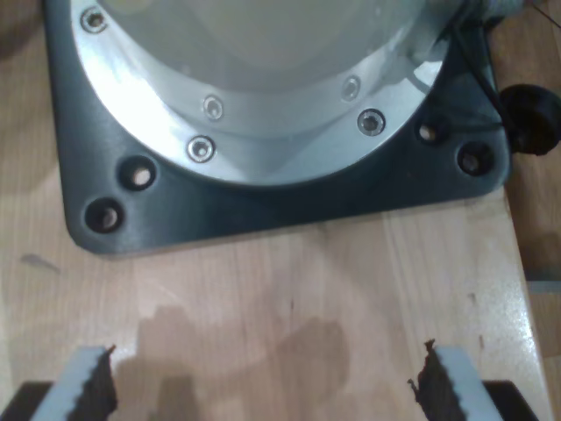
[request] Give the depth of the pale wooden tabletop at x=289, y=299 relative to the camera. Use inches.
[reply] ~7 inches
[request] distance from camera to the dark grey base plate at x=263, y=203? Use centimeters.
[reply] ~17 centimeters
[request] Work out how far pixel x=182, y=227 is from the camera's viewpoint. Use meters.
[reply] ~0.17 meters
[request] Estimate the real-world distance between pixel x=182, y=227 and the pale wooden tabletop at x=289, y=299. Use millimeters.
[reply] ~42 millimeters
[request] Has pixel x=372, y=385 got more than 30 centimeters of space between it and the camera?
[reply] nope
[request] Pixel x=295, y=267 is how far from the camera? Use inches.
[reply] ~7 inches
